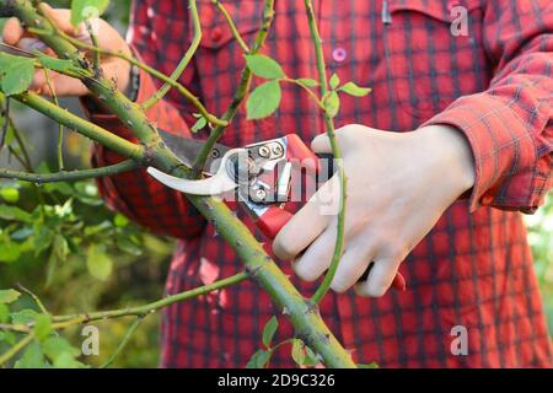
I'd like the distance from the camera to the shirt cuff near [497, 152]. approximately 105.4 cm
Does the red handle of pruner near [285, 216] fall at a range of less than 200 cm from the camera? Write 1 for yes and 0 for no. 1
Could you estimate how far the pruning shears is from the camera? approximately 105.0 cm
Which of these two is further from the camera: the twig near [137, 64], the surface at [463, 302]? the surface at [463, 302]
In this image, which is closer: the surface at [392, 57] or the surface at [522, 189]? the surface at [522, 189]
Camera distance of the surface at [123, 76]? approximately 123.5 cm
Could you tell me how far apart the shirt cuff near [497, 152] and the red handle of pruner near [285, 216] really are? approximately 16.4 cm
